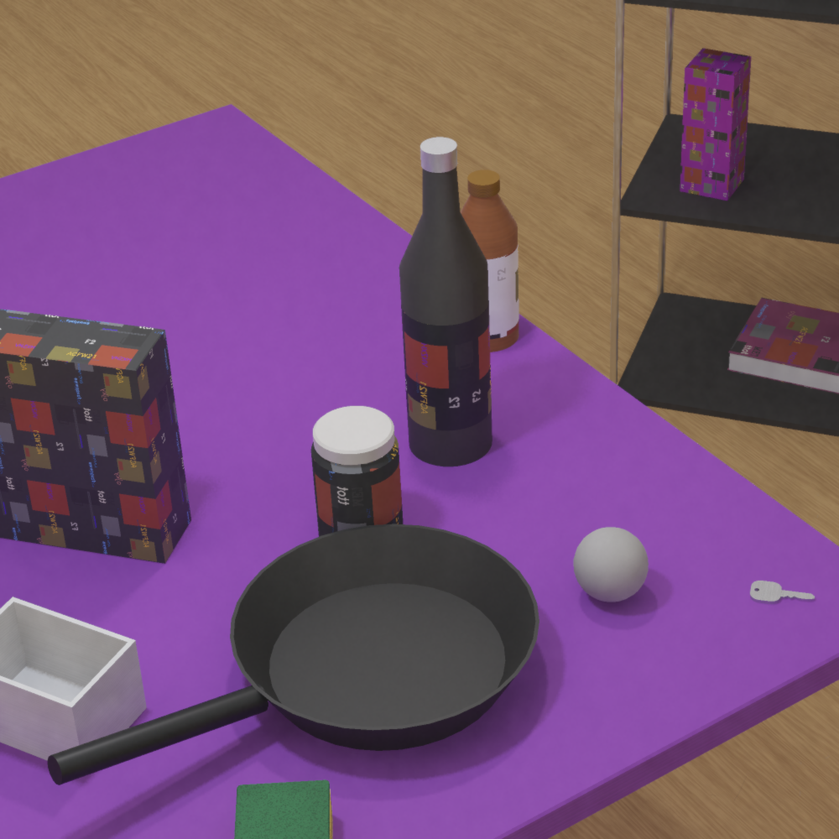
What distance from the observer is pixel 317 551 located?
1619mm

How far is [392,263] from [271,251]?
0.436 feet

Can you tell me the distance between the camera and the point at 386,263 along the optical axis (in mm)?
2060

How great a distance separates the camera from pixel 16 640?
5.087ft

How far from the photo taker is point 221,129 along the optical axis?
7.627 feet

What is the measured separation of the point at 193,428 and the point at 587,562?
44.0cm

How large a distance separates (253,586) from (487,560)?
190 mm

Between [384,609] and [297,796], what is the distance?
0.796 ft

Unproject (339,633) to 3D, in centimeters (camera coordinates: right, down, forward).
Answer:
(-6.4, 17.2, 158.6)

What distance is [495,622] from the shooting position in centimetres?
158.5

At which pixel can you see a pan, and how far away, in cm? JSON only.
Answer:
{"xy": [359, 645], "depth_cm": 157.3}

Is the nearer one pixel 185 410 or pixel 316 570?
pixel 316 570

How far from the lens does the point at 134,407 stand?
5.187ft

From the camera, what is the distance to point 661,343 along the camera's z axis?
3.030 m

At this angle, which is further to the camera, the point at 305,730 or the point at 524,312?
the point at 524,312

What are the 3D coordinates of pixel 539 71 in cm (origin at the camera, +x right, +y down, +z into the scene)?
(23.2, -67.5, 384.5)

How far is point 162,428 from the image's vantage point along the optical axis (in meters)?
1.627

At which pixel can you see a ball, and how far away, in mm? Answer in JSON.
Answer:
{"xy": [611, 564], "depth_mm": 1571}
